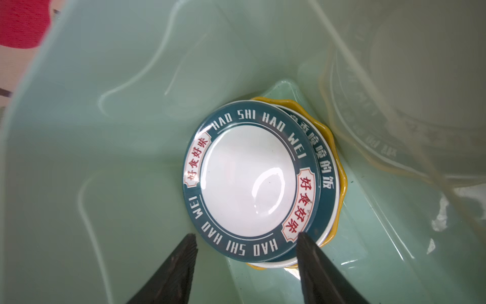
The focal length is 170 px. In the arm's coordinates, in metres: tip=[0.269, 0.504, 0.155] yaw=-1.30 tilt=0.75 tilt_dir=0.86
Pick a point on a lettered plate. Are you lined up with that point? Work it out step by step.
Lettered plate: pixel (252, 173)
Going straight down, the gripper lands at: (290, 203)
Offset right in the picture ≈ -0.047 m
Offset up in the picture ≈ 0.033 m
Picture right, in the arm's axes = (cos(yaw), sin(yaw)) = (cos(-1.30), sin(-1.30)) = (0.267, -0.964)
Picture up, in the arm's axes = (-sin(yaw), cos(yaw)) = (0.964, 0.267)
Move = offset right * picture right + offset up * picture up = -0.047 * (0.267, -0.964) + 0.033 * (0.964, 0.267) = (0.019, 0.054) m
New position = tip + move = (0.269, 0.504) + (0.019, 0.054) = (0.288, 0.558) m
Length of the move = sqrt(0.019^2 + 0.054^2) = 0.057 m
Lined up (within 0.02 m)? 0.057 >= 0.02, so no
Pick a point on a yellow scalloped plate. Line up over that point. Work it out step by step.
Yellow scalloped plate: pixel (289, 103)
Going straight down, the gripper lands at: (290, 203)
Offset right in the picture ≈ 0.003 m
Offset up in the picture ≈ 0.113 m
Picture right, in the arm's axes = (cos(yaw), sin(yaw)) = (cos(-1.30), sin(-1.30)) = (0.267, -0.964)
Picture up, in the arm's axes = (-sin(yaw), cos(yaw)) = (0.964, 0.267)
Move = offset right * picture right + offset up * picture up = 0.003 * (0.267, -0.964) + 0.113 * (0.964, 0.267) = (0.110, 0.027) m
New position = tip + move = (0.269, 0.504) + (0.110, 0.027) = (0.379, 0.531) m
Length of the move = sqrt(0.110^2 + 0.027^2) = 0.113 m
Lined up before moving (within 0.02 m)? 0.113 >= 0.02, so no
